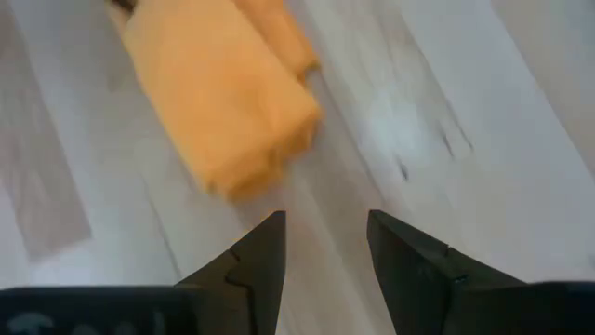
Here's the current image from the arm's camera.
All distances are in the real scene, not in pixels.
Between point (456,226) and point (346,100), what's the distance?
Best guess: 8.9 centimeters.
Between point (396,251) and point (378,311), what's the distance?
Best guess: 9.3 centimeters.
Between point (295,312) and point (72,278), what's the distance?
Best guess: 13.7 centimeters.
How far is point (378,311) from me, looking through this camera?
Roughly 15.7 centimeters from the viewpoint.
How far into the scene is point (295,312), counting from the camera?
Depth: 16.2 centimeters.
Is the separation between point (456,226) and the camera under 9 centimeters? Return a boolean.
false
